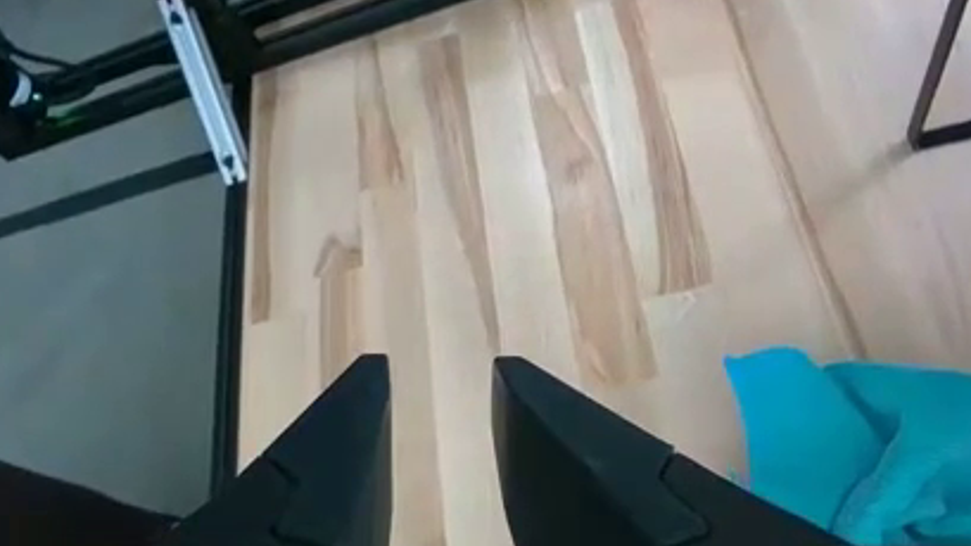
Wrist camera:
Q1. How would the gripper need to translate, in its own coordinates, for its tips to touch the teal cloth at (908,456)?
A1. right: 202 millimeters, then down: 131 millimeters, then forward: 168 millimeters

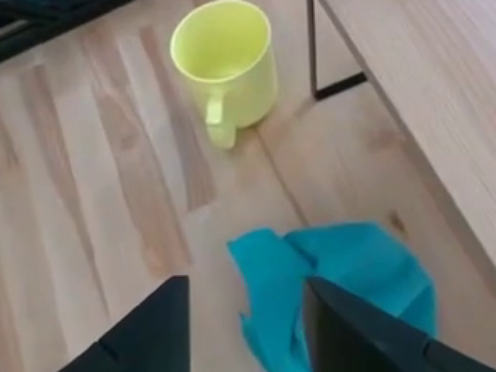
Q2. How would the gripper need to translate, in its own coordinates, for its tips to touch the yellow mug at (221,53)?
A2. left: 2 millimeters, then up: 30 millimeters, then forward: 383 millimeters

